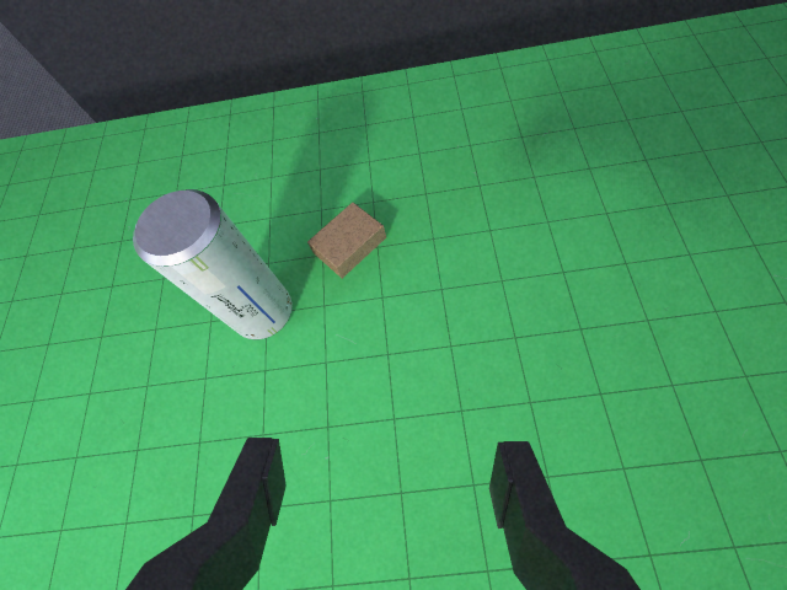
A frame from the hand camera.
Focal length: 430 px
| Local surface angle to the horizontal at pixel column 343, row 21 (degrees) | 90 deg |
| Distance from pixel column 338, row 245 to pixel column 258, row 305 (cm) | 9cm |
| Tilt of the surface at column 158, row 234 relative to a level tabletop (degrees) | 0 deg |
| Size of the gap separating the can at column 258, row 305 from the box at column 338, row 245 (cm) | 4cm |
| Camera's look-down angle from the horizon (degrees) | 64 deg |
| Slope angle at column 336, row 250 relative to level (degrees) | 0 deg |
